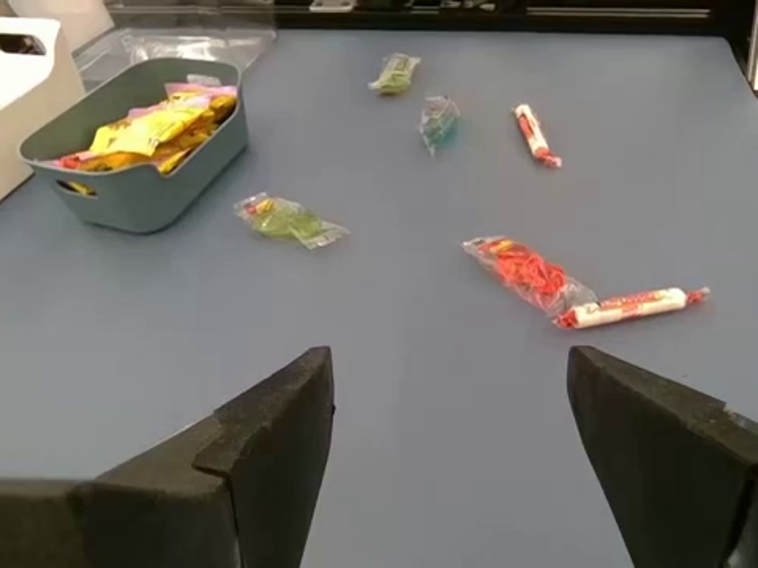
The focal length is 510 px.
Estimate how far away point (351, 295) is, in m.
0.307
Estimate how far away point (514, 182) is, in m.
0.371
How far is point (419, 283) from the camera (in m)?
0.311
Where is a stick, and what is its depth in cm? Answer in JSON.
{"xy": [627, 305], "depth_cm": 27.7}
